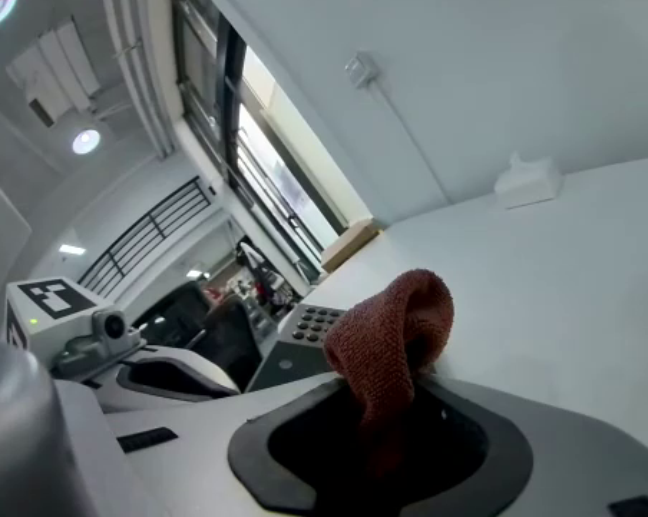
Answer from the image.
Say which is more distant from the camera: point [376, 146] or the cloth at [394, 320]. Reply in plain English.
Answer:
It would be point [376, 146].
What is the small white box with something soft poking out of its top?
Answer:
A tissue box.
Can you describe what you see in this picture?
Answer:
A brown cloth is held in a dark gripper beside a white table, with a tissue box against the wall, large windows, and other robotic equipment in a bright indoor space.
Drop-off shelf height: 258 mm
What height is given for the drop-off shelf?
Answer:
The drop-off shelf height is given as 258 mm.
